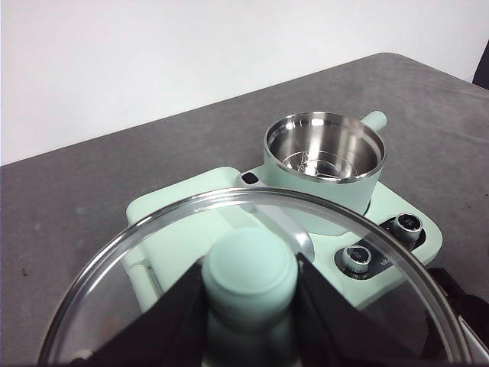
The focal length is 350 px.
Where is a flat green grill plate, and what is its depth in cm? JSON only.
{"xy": [191, 244], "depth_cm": 27.4}
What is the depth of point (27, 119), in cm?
62.9
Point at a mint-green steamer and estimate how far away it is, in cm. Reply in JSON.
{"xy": [324, 153], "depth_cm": 51.9}
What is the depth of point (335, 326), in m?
0.077
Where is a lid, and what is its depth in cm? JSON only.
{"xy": [252, 202], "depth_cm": 20.1}
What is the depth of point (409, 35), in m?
1.075
